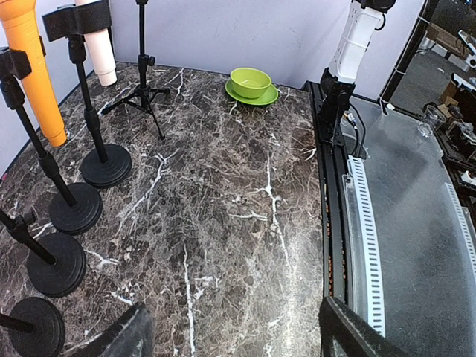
Q1. If you covered the right half of this photo with your hand, would most of the short stand at (37, 334) still be visible?
A1. Yes

Q2. To measure how far the orange microphone at (40, 100) is from the gripper, holding the tape's zero end at the orange microphone at (40, 100), which way would the tape run as seen from the camera, right or left?
A2. Right

Q3. From the camera's view, to which side is the gripper displaced from the orange microphone at (40, 100), right or left?
A3. Right

